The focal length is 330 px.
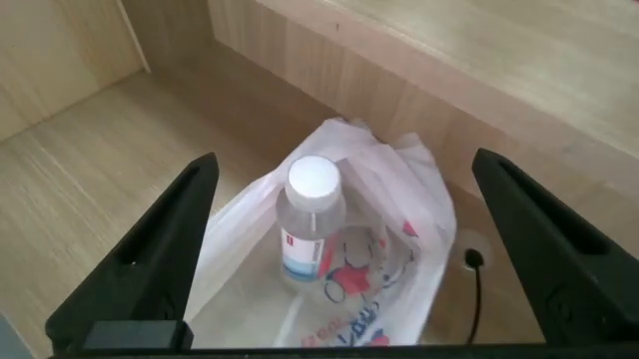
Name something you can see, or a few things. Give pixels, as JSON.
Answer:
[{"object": "crinkly translucent shopping bag", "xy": [424, 213]}, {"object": "clear plastic bottle", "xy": [310, 234]}]

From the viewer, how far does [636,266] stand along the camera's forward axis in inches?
2.79

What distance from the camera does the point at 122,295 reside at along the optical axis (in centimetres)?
6.7

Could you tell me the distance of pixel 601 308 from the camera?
6.6 cm

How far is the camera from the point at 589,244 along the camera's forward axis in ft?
0.256

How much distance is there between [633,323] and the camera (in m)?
0.060
